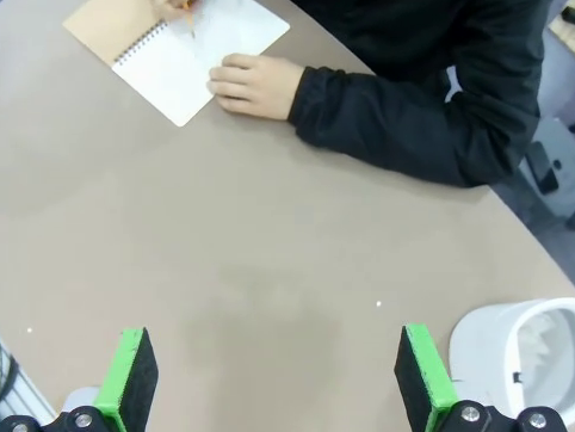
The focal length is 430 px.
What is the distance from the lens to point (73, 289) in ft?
1.553

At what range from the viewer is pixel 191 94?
21.02 inches

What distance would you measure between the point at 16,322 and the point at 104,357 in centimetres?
13.1

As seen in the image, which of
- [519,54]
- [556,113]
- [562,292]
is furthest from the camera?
[556,113]

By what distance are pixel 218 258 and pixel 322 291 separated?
0.409ft

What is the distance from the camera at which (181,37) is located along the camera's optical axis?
0.551 metres

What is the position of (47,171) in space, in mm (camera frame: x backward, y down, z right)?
(-503, -60, -312)

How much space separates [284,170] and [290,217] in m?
0.059

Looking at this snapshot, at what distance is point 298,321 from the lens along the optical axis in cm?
48.0

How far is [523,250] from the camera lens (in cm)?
51.5

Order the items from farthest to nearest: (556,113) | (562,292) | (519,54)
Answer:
(556,113) > (562,292) > (519,54)

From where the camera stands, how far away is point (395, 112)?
476 mm

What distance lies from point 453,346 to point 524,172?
81.4 cm

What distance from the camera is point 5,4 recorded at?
1.841 ft

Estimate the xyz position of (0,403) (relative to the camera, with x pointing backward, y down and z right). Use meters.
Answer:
(-0.558, 0.301, -0.481)

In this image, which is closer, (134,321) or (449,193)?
(134,321)

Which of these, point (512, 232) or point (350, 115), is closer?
point (350, 115)

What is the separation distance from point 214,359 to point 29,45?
529 mm

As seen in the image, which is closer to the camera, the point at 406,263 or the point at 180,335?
the point at 180,335

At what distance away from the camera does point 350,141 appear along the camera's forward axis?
0.490 meters

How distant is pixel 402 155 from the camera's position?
487 mm

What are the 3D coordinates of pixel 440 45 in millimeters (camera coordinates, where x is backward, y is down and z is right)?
(-525, -229, 201)

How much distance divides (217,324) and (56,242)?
22.5 centimetres
